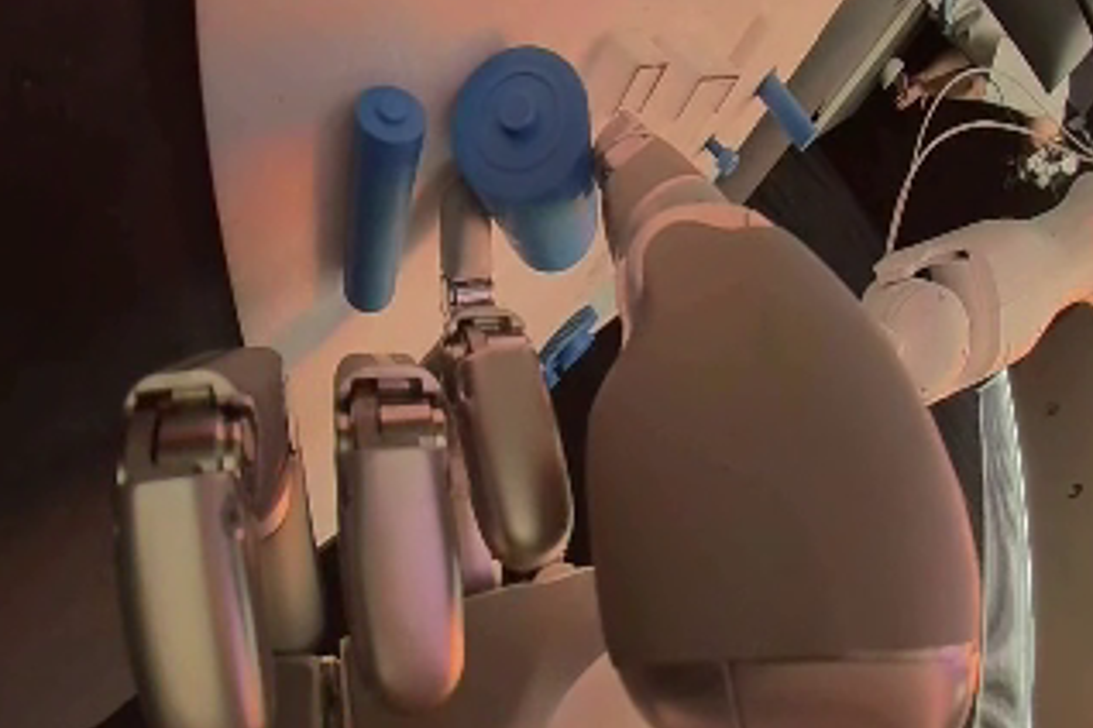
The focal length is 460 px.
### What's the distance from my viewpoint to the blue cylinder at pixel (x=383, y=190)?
Around 86 mm.

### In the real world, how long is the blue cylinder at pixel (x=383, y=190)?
Somewhere around 47 mm.

